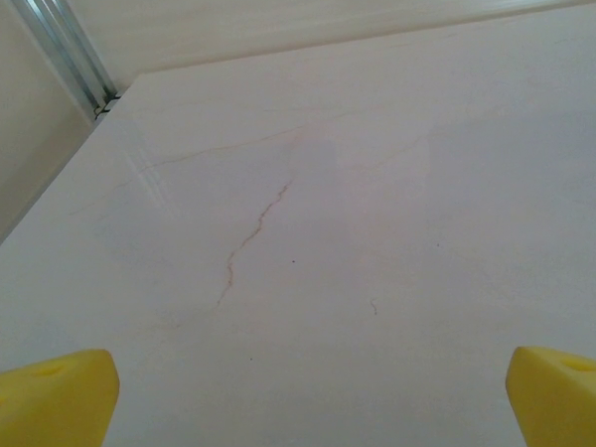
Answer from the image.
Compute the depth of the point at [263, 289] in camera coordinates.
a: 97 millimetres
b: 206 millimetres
b
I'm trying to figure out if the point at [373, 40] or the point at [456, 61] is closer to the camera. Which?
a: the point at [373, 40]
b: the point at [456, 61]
b
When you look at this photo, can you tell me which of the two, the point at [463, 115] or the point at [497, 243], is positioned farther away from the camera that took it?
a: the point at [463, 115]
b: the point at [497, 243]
a
